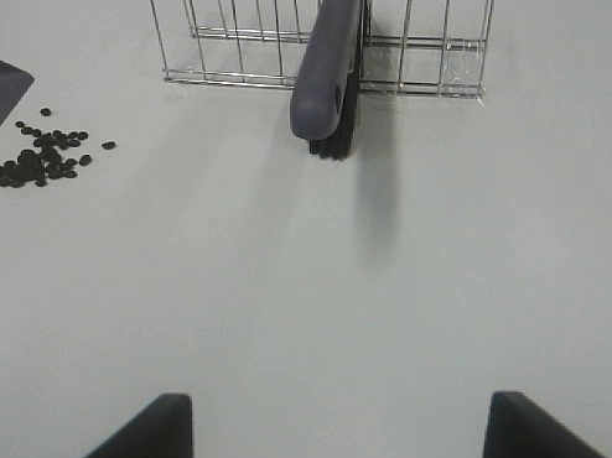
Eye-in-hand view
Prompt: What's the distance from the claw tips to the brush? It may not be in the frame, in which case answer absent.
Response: Looks like 276 mm.

